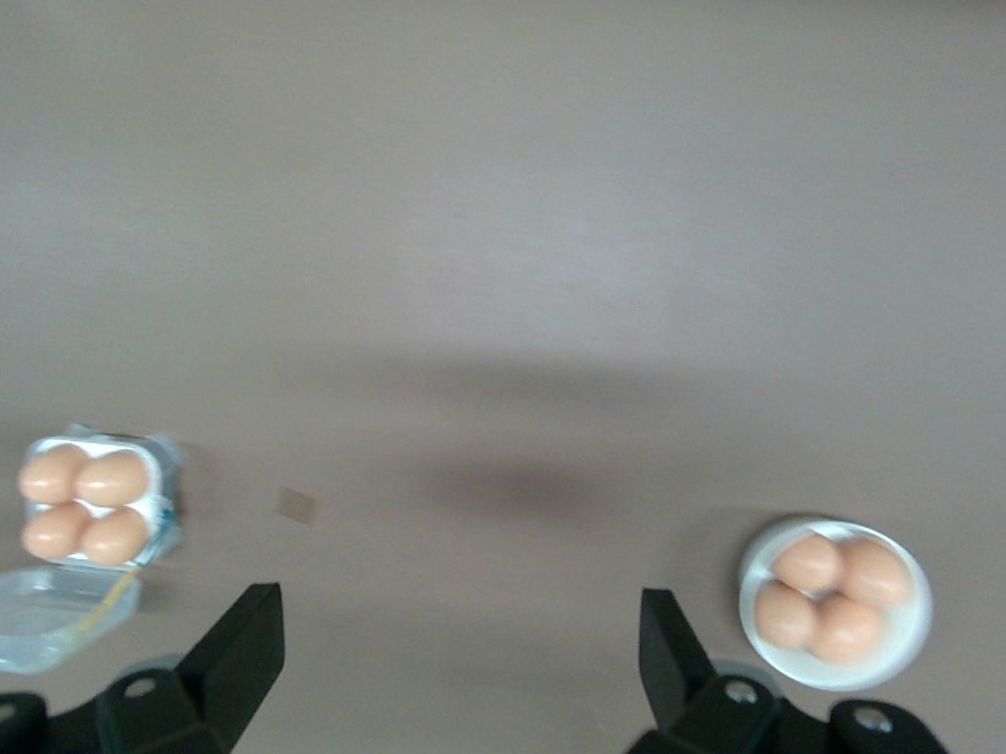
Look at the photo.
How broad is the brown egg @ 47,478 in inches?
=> 1.4 inches wide.
